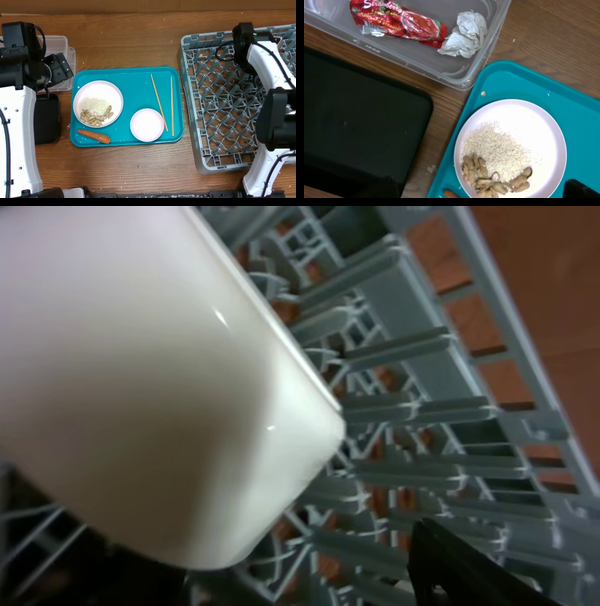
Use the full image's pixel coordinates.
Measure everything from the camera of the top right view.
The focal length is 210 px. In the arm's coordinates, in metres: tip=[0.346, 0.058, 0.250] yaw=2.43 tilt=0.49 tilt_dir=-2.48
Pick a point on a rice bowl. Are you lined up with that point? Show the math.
Rice bowl: at (544, 145)
Going straight down, the gripper lands at: (465, 138)
Offset right in the image ≈ 0.136 m
Offset up in the image ≈ -0.014 m
Image right, in the arm's axes = (cos(yaw), sin(yaw)) = (cos(2.43), sin(2.43)) = (-0.757, 0.653)
Image up, in the arm's axes = (-sin(yaw), cos(yaw)) = (-0.653, -0.757)
Move = offset right × image right + offset up × image up = 0.136 × (-0.757, 0.653) + (-0.014) × (-0.653, -0.757) = (-0.094, 0.099) m
Target = tip + move = (0.346, 0.058) + (-0.094, 0.099) = (0.252, 0.157) m
Length of the move = √((-0.094)² + 0.099²) = 0.137 m
Lined up (within 0.02 m)? 0.137 ≥ 0.02, so no
